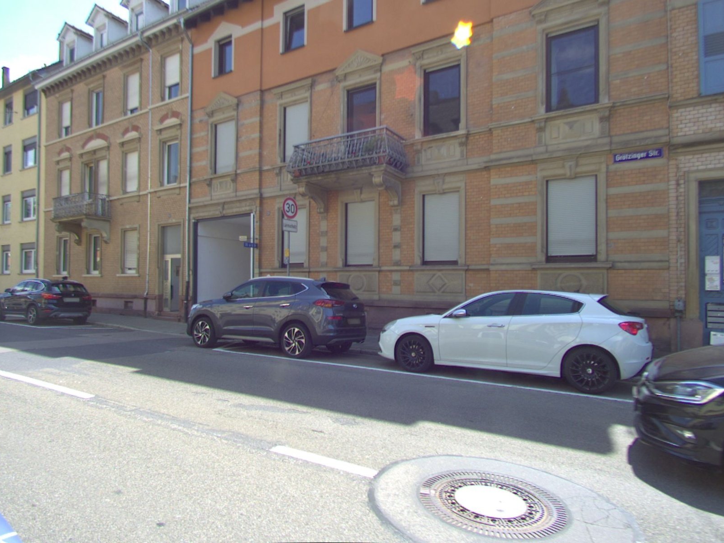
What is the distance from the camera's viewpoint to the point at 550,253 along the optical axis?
10.4 m

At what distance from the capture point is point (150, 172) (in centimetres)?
1745

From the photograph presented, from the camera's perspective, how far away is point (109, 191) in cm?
1905

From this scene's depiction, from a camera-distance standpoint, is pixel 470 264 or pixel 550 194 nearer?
pixel 550 194

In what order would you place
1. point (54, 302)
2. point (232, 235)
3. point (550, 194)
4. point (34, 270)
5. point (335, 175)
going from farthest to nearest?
point (34, 270), point (232, 235), point (54, 302), point (335, 175), point (550, 194)

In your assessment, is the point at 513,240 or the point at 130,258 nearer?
the point at 513,240

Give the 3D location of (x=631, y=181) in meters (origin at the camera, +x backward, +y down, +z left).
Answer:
(-9.59, -1.78, -5.46)

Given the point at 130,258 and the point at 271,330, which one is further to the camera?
the point at 130,258

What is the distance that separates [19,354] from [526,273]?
10.6 m

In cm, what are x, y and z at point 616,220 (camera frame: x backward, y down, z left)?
(-972, -103, -522)

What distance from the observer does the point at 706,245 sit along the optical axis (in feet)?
30.1

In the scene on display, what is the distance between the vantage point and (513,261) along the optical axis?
1065 centimetres

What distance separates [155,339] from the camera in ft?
36.7

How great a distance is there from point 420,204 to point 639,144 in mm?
4791

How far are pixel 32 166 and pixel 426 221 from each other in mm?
22537

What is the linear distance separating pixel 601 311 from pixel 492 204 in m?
4.92

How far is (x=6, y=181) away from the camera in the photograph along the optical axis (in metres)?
24.2

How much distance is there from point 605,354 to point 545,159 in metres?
5.28

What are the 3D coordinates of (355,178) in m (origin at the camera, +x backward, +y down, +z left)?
(-12.34, -2.46, 0.19)

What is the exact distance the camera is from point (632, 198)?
958 centimetres

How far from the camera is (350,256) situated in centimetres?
1316

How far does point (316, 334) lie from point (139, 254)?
12.5 metres

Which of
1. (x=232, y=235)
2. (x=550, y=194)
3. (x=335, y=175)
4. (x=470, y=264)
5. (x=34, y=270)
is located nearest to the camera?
(x=550, y=194)
